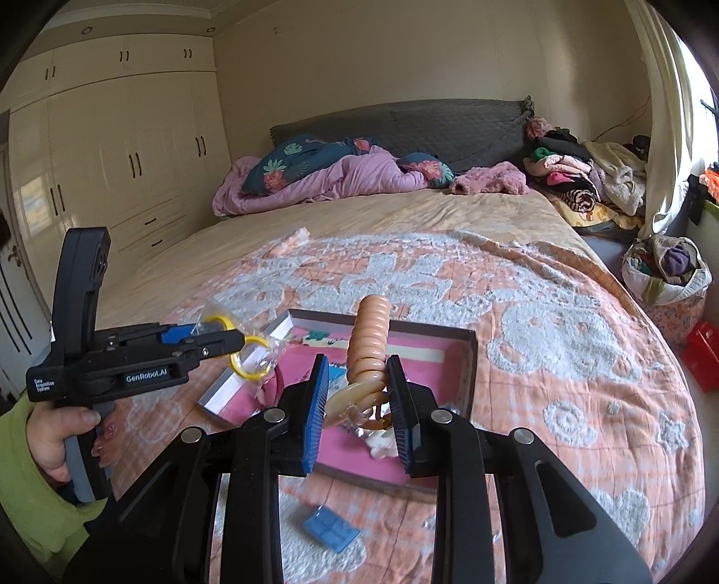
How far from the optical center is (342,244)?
798 millimetres

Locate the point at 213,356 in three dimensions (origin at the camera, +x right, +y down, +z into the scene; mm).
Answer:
(-106, 46, 181)

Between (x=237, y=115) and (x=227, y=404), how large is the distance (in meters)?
3.008

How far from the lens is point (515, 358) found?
0.327 meters

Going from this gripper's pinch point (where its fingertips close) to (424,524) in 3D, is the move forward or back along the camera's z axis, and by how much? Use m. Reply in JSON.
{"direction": "forward", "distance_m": 0.047}

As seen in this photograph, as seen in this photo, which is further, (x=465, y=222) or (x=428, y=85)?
(x=428, y=85)

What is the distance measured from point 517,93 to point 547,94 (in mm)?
251

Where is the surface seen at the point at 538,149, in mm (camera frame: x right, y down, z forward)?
(1081, -869, 1213)

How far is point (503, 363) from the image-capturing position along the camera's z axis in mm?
325

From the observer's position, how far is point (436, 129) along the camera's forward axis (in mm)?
1655

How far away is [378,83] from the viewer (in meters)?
1.750

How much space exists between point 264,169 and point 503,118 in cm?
164.3

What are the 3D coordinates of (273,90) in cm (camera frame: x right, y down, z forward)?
(-79.5, -195.9, 202.1)

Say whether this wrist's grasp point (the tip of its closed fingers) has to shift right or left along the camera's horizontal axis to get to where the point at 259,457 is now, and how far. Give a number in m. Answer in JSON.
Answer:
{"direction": "left", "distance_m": 0.027}

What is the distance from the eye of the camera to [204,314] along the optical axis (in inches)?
8.56

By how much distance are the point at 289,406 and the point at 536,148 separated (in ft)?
6.353

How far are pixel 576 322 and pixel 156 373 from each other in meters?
0.537

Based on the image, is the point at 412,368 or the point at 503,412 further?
the point at 412,368

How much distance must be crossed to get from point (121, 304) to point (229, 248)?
49.4cm

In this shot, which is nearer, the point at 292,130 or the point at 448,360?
the point at 448,360

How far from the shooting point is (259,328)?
18.70 inches

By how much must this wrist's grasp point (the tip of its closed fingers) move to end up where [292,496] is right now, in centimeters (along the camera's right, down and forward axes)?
(-6.6, 16.6, 8.9)

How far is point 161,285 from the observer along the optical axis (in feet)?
2.586

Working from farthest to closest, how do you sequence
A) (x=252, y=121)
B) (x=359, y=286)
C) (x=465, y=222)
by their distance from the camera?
(x=252, y=121), (x=465, y=222), (x=359, y=286)

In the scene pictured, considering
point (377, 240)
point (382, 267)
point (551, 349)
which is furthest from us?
point (377, 240)

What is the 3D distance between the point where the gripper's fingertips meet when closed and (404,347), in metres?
0.270

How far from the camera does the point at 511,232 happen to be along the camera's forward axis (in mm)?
738
